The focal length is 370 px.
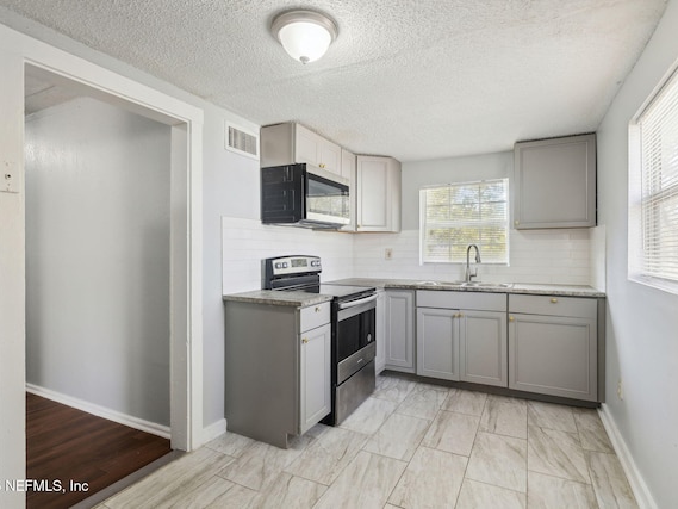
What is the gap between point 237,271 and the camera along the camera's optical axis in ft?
9.01

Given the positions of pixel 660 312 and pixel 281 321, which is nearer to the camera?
pixel 660 312

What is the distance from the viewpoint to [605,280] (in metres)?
2.77

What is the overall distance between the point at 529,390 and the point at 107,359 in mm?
3364

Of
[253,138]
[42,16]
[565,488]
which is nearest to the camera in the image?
[42,16]

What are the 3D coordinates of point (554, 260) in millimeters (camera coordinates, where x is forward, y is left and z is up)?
(3511, -2051, -56)

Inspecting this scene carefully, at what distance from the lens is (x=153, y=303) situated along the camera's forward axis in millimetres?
2565

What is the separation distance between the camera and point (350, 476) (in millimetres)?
2045

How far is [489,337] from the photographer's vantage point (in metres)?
3.21

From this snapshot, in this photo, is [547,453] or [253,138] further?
[253,138]

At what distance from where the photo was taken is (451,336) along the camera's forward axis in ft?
11.0

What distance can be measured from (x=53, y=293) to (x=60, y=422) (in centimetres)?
104

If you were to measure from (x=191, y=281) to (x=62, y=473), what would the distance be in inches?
50.9

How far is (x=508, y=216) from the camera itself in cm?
371

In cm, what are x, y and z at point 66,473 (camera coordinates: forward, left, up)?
(212, 158, -127)

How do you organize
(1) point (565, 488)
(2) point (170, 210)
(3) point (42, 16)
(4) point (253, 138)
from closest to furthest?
(3) point (42, 16) < (1) point (565, 488) < (2) point (170, 210) < (4) point (253, 138)

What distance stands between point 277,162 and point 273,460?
2092 millimetres

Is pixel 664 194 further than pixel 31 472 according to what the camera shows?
No

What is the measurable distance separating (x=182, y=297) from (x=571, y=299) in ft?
9.51

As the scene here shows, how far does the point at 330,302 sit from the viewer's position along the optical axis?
265cm

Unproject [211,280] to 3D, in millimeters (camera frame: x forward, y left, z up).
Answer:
(2514, 873, -179)

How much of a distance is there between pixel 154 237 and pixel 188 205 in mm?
438

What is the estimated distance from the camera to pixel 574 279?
3419mm
